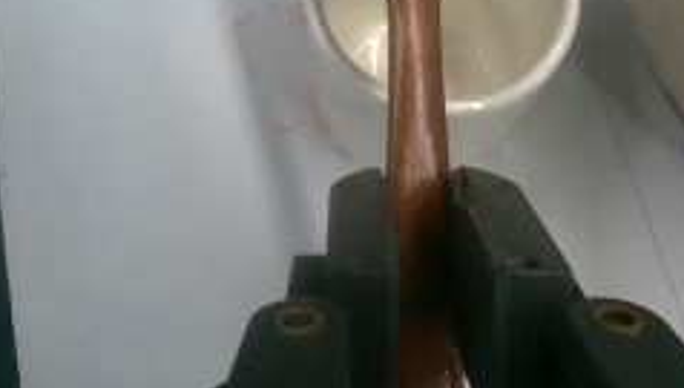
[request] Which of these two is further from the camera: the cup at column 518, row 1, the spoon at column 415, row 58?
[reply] the cup
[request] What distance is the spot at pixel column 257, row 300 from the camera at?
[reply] 19.3 cm
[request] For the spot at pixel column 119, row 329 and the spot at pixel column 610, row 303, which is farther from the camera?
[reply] the spot at pixel column 119, row 329
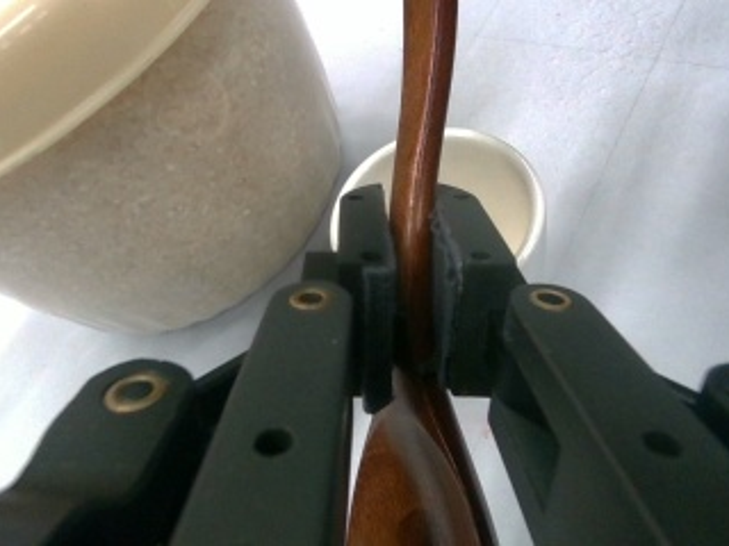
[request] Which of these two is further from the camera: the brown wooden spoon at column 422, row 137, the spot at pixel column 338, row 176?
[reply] the spot at pixel column 338, row 176
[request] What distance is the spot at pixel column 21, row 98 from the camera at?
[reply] 10.5 cm
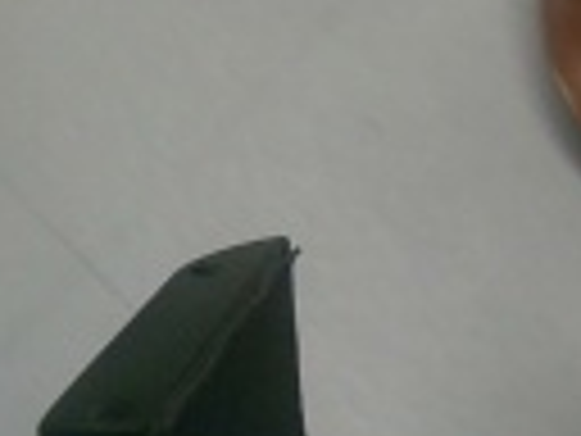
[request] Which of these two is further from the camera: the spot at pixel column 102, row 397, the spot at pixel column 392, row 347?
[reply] the spot at pixel column 392, row 347
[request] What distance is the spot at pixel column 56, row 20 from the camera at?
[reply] 22.0 cm
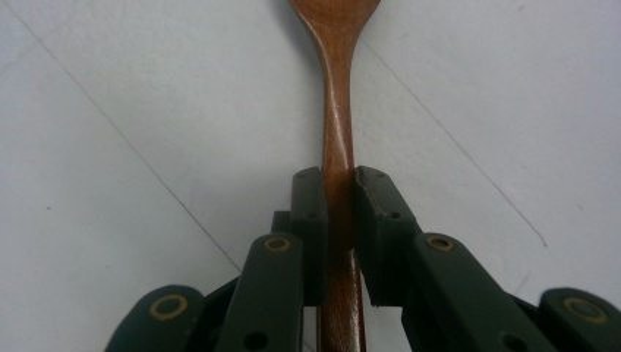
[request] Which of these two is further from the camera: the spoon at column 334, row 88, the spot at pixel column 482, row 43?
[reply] the spot at pixel column 482, row 43
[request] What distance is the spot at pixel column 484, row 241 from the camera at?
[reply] 12.5 cm
